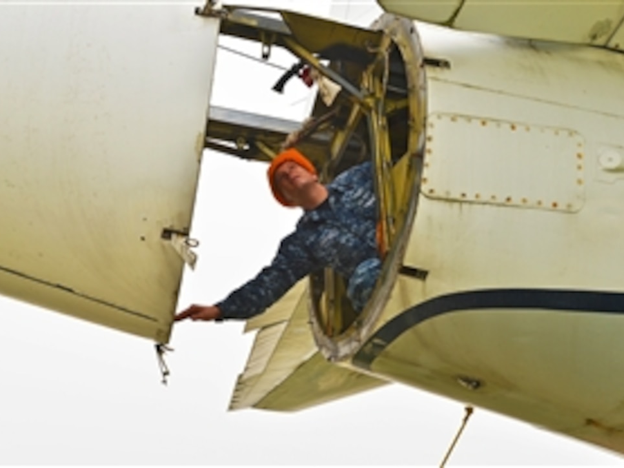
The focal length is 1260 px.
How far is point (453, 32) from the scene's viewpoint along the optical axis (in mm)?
5170

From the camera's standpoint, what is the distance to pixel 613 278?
4.94 metres

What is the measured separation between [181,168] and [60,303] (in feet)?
2.73

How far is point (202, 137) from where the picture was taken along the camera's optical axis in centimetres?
478

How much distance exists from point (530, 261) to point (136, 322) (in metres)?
1.61

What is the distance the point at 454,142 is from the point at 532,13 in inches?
27.7

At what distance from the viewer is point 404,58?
5.12 meters

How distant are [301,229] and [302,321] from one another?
1141mm

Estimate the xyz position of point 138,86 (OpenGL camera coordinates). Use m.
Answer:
(-0.66, 0.56, -4.77)

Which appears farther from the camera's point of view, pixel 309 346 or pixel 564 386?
pixel 309 346

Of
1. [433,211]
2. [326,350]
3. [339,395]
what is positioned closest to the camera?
[433,211]

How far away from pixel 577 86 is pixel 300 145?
60.7 inches

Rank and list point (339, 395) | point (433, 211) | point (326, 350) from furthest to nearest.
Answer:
1. point (339, 395)
2. point (326, 350)
3. point (433, 211)

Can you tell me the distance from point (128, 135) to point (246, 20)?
78 cm

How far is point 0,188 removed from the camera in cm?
479

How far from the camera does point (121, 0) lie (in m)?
4.89

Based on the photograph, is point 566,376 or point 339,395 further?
point 339,395

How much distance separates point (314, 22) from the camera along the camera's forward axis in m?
5.28

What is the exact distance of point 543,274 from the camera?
486cm

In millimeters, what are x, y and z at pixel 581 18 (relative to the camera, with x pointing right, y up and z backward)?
(1103, 882, -5183)

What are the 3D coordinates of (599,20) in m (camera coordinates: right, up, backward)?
(1.19, 0.88, -5.23)

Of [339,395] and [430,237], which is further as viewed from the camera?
[339,395]

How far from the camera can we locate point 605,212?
194 inches
